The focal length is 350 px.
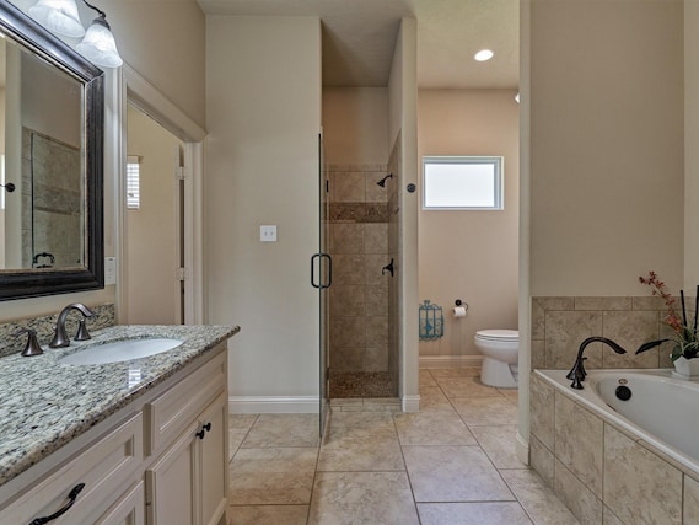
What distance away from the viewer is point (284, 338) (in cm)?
252

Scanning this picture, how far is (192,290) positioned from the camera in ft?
8.01

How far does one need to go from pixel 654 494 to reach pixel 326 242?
6.70 feet

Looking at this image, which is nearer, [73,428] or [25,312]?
[73,428]

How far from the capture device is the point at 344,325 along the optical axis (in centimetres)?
327

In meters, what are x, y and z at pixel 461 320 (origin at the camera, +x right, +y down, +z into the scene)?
(1.11, 0.57, 3.40)

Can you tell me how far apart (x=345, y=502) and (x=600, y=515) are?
3.34ft

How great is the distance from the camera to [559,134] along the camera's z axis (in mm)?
1769

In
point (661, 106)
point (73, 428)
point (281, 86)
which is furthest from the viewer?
point (281, 86)

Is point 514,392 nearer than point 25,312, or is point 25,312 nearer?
point 25,312

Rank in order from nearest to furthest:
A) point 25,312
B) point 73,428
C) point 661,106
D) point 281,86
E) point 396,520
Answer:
point 73,428 < point 25,312 < point 396,520 < point 661,106 < point 281,86

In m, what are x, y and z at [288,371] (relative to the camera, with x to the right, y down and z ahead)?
(-0.44, 0.79, 2.52)

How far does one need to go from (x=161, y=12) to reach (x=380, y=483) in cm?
275

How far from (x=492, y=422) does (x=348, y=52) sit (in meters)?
2.98

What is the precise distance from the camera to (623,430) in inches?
47.7

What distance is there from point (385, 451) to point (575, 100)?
216 centimetres

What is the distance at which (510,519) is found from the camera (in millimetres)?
1434

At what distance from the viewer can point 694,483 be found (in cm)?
96

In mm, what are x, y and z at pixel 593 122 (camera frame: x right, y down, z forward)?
(1277, -730, 1772)

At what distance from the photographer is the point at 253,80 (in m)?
2.52

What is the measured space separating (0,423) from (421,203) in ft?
10.5

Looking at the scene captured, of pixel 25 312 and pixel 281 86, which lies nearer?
pixel 25 312

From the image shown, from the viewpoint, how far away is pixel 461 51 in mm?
2762
